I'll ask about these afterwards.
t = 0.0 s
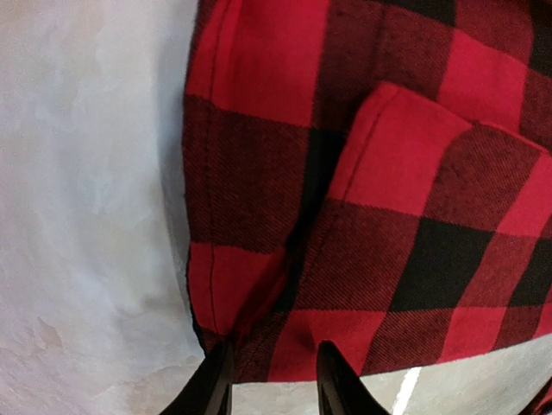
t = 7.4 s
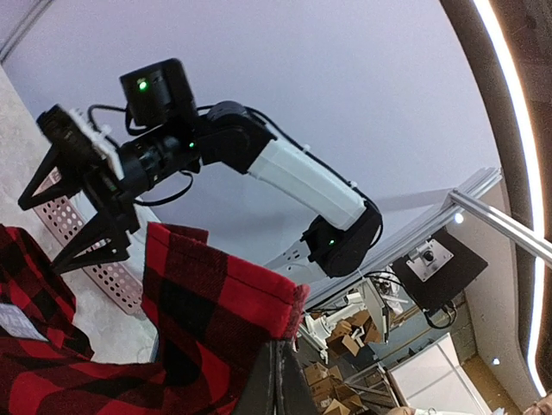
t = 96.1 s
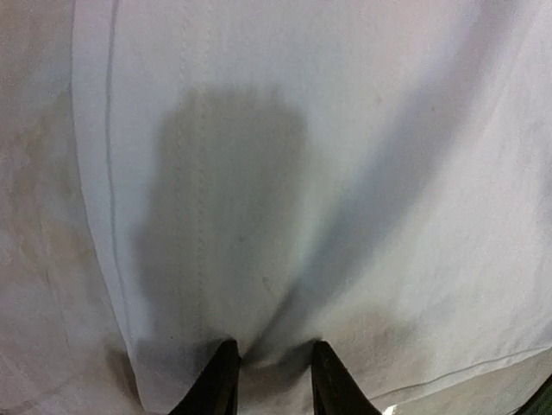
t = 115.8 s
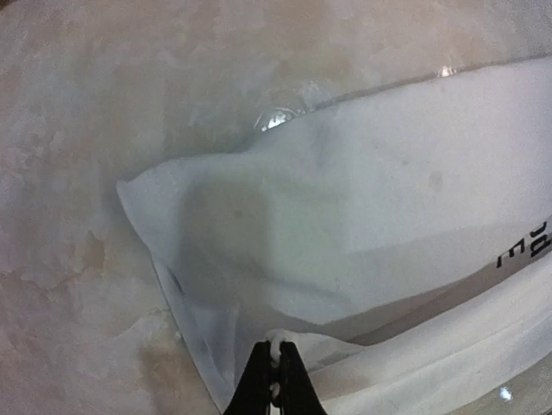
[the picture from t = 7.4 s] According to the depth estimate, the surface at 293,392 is 6 cm from the camera.
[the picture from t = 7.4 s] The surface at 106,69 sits 52 cm from the camera.
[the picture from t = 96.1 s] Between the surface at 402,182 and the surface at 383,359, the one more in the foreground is the surface at 402,182.
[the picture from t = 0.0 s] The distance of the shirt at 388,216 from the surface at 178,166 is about 7 cm.
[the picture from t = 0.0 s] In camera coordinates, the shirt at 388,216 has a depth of 9 cm.
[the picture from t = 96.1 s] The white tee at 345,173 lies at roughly 8 cm from the camera.
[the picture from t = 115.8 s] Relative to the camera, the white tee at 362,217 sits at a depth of 14 cm.
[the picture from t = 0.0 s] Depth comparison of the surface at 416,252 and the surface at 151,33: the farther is the surface at 416,252.
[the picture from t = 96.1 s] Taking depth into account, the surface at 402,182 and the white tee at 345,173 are 2 cm apart.
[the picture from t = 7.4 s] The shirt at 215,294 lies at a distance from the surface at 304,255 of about 34 cm.
